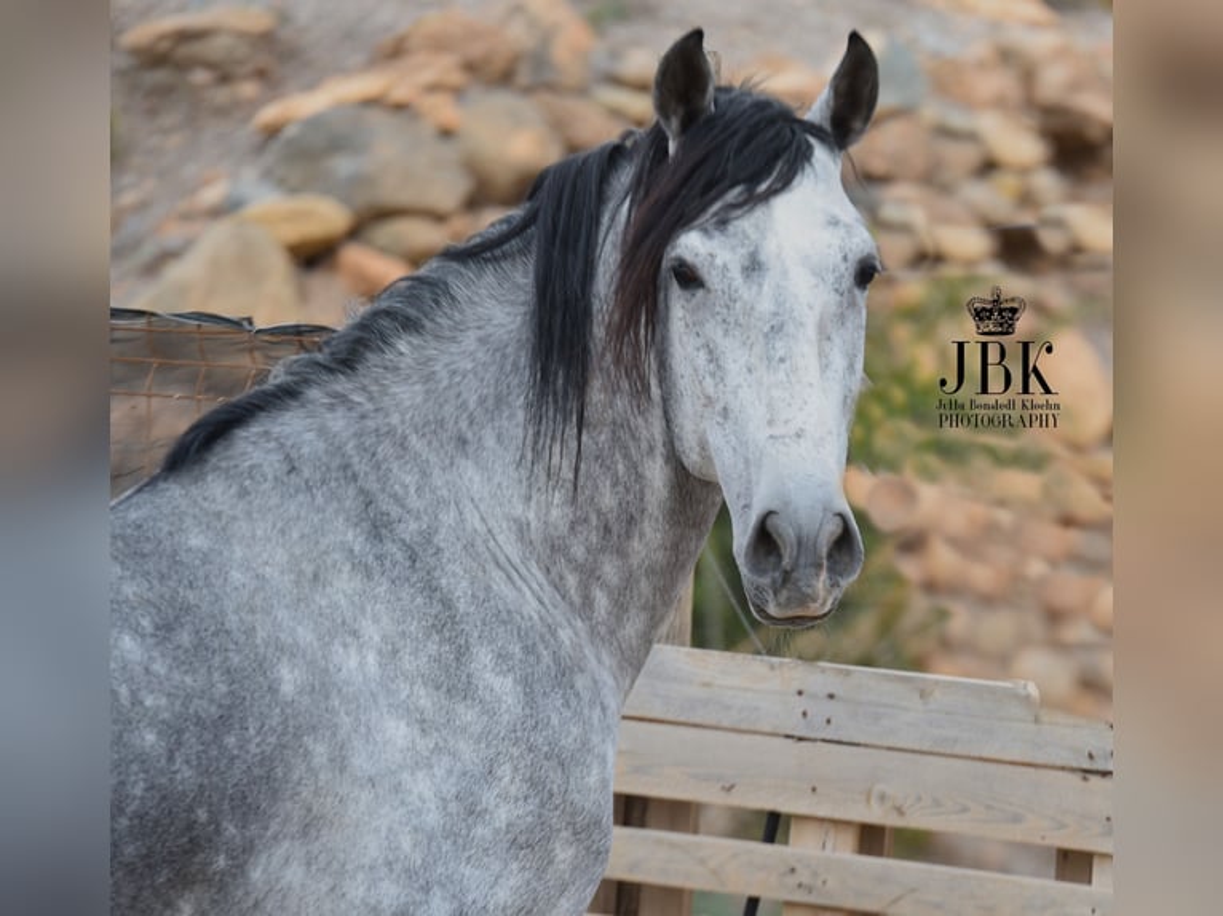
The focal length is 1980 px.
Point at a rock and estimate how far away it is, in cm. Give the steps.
Position in the image: (369, 88)
Endpoints: (253, 120), (462, 66)
Size in pixels = sqrt((462 - 253)**2 + (120 - 66)**2) = 216 px
Real size ~ 45.2 cm
Distance = focal length * real size / size in pixels = 1980 * 45.2 / 216 = 414.3 cm
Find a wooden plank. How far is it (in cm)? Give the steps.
Position in the image: (866, 784)
Endpoints: (617, 755), (1110, 822)
Size in pixels = sqrt((1110 - 617)**2 + (822 - 755)**2) = 498 px
Real size ~ 74.7 cm
Distance = focal length * real size / size in pixels = 1980 * 74.7 / 498 = 297.0 cm
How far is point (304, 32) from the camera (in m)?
4.22
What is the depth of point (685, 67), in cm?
200.2
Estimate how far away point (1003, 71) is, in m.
4.10
